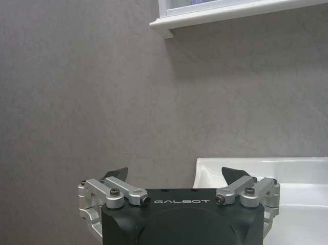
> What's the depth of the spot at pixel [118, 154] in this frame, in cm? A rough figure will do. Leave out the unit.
69
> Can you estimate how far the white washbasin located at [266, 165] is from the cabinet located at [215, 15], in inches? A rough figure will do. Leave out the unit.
16
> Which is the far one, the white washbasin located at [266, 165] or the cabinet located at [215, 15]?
white washbasin
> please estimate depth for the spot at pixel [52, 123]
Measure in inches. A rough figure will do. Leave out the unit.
28
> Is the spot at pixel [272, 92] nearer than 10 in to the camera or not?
no
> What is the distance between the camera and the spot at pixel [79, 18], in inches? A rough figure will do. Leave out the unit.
24
